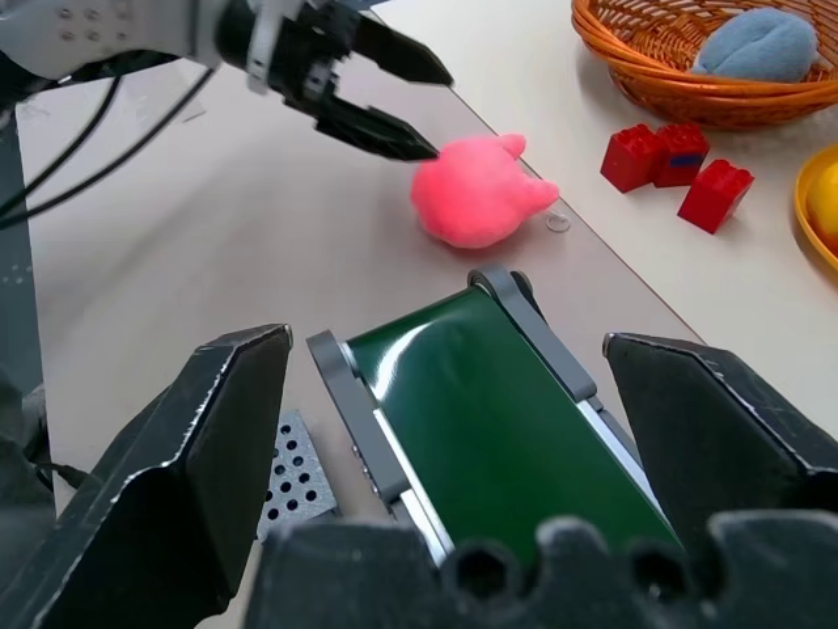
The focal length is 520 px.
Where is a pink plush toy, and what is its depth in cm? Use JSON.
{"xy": [473, 195], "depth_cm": 34.8}
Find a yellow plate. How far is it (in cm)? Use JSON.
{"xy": [816, 169], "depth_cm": 38.5}
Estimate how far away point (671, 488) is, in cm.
8.1
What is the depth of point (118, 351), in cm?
33.1
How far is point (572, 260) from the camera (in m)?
0.371
